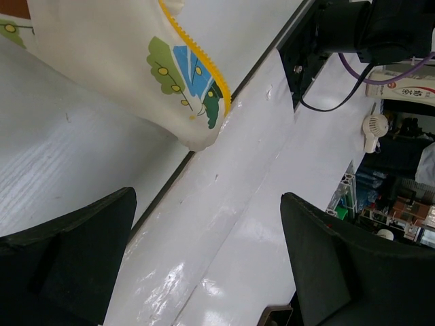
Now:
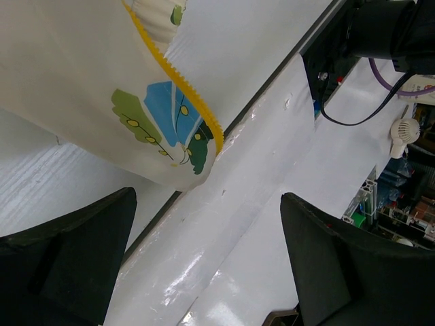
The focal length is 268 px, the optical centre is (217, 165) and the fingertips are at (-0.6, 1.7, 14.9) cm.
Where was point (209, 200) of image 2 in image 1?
[203, 183]
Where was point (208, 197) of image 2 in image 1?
[203, 180]
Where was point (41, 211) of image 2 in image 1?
[53, 186]
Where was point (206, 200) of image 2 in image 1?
[202, 184]
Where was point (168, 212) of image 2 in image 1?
[167, 193]
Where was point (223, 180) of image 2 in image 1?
[216, 165]
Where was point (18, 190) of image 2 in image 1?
[31, 164]
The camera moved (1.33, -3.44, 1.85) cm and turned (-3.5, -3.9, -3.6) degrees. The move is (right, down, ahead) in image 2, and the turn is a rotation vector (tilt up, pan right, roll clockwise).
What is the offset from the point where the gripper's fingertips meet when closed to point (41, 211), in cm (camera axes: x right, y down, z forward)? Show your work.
Match in image 1: (53, 186)
Lens distortion: small
With the camera's turn undone = (53, 186) rotated by (3.5, 3.9, 3.6) degrees = (77, 160)
Disparity in y = 160 - 211 = -51 px
Pixels from centre = 160 - 165 = -5 px
Depth = (focal length * move down - pixels from centre * move ahead) / disparity = (268 * (-3.44) - (-5) * 1.85) / (-51) = (-921.92 - (-9.25)) / (-51) = -912.67 / (-51) = 17.9 cm
Right of the camera = (x - centre x) * depth / focal length = (41 - 217) * 17.9 / 268 = -11.8 cm
Down from the camera = (y - centre y) * depth / focal length = (211 - 165) * 17.9 / 268 = 3.1 cm
From the fingertips = (right, down, depth) - fingertips = (-11.8, 3.1, 17.9) - (-0.6, 1.7, 14.9) = (-11.2, 1.4, 3.0) cm
Between the fingers? no
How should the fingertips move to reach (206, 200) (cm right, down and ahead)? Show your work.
Match in image 1: (202, 184)
Lens distortion: small
With the camera's turn undone = (202, 184) rotated by (3.5, 3.9, 3.6) degrees = (220, 167)
Disparity in y = 167 - 200 = -33 px
Pixels from centre = 167 - 165 = 2 px
Depth = (focal length * move down - pixels from centre * move ahead) / disparity = (268 * (-3.44) - 2 * 1.85) / (-33) = (-921.92 - 3.7) / (-33) = -925.62 / (-33) = 28.0 cm
Right of the camera = (x - centre x) * depth / focal length = (206 - 217) * 28.0 / 268 = -1.1 cm
Down from the camera = (y - centre y) * depth / focal length = (200 - 165) * 28.0 / 268 = 3.7 cm
From the fingertips = (right, down, depth) - fingertips = (-1.1, 3.7, 28.0) - (-0.6, 1.7, 14.9) = (-0.5, 2.0, 13.1) cm
Between the fingers? no
